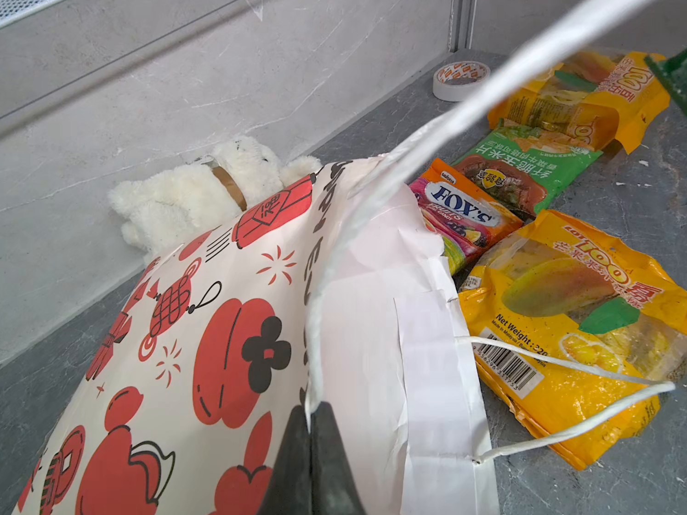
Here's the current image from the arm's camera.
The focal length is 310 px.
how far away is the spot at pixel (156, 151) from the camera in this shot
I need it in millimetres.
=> 404 mm
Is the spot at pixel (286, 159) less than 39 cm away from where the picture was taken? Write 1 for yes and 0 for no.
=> 0
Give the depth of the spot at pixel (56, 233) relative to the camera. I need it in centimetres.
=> 36.9 cm
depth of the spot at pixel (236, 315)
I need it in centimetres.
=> 14.9 cm
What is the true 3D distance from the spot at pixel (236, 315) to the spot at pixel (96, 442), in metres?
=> 0.108 m
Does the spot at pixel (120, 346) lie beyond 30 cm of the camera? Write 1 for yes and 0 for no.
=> 0
